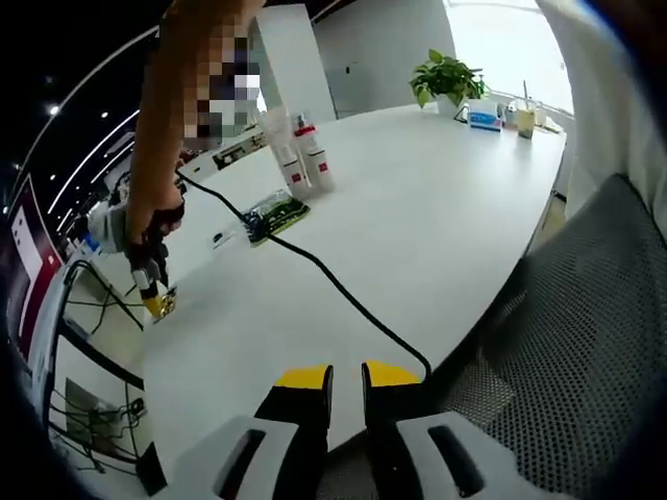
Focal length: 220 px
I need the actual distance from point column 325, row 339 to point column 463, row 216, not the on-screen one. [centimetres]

24.4 cm

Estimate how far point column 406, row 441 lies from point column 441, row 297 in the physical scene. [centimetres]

16.7 cm

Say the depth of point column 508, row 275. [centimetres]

19.1 cm

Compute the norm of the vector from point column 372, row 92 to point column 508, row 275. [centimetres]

323.6 cm

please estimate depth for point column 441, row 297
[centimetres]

19.6 cm

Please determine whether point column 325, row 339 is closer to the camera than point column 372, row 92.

yes

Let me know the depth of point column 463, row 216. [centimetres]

27.4 cm

